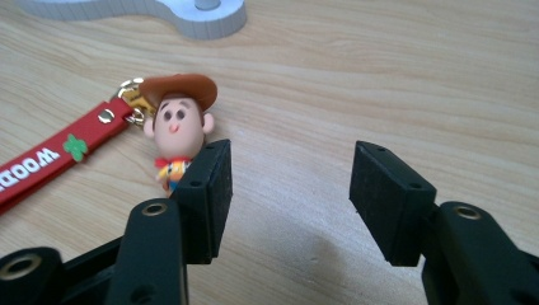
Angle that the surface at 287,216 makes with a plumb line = 90°
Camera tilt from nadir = 35°
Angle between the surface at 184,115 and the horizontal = 21°
